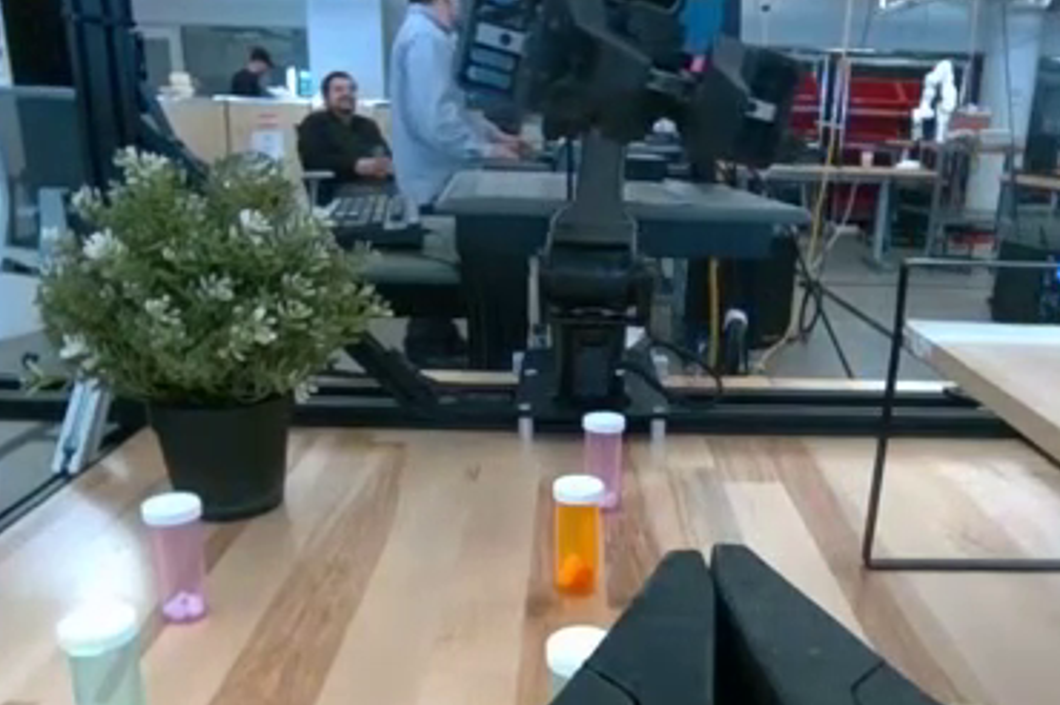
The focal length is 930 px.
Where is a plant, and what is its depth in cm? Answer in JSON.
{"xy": [207, 299], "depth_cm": 51.7}
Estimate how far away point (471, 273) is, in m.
1.227
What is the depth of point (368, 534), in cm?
59.3
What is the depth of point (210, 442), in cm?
57.3
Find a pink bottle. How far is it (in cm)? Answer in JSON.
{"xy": [170, 511], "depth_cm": 46.3}
